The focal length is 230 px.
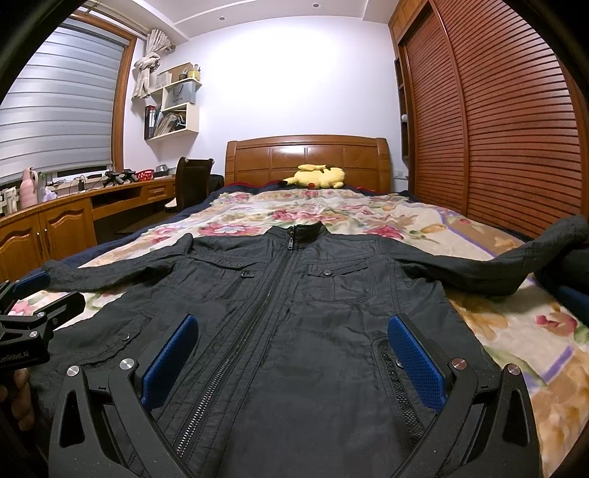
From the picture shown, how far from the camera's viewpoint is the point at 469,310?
21.1cm

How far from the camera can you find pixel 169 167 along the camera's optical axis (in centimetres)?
202.5

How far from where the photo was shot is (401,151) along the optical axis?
1.78 metres

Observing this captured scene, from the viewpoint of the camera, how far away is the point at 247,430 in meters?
0.11

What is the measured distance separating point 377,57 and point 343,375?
2.48 meters

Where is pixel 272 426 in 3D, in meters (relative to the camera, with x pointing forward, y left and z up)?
(0.113, 0.012, -0.103)

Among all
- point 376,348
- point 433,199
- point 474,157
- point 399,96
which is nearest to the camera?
point 376,348

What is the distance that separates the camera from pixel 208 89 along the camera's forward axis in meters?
1.82

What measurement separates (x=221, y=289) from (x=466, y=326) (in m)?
0.28

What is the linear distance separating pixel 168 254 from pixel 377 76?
2255 mm

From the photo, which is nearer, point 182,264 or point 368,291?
point 368,291

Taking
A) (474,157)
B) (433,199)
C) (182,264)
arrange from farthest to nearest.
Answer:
(433,199) > (474,157) > (182,264)

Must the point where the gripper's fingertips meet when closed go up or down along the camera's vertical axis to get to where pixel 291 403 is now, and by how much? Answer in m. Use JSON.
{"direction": "down", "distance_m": 0.060}

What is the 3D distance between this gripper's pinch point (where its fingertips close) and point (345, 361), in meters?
0.07

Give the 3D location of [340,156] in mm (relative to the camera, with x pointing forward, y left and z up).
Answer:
(1849, -396, 798)

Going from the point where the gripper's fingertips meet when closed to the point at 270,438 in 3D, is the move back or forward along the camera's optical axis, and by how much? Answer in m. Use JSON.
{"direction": "back", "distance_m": 0.025}

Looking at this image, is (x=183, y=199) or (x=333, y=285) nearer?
(x=333, y=285)

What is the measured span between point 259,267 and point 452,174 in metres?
1.14

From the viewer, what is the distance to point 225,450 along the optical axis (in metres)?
0.09

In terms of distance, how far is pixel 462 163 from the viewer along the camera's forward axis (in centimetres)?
85.6

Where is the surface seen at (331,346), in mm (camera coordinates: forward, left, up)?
(187, -32, -78)

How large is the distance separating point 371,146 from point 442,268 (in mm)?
1879

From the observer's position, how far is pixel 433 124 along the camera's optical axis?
1.08m

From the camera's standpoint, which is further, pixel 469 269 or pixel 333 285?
pixel 333 285

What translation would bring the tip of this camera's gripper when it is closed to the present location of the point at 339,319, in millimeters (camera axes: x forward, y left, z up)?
(95, -44, -28)

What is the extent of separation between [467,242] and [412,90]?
1.54 metres

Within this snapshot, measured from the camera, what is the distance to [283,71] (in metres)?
1.72
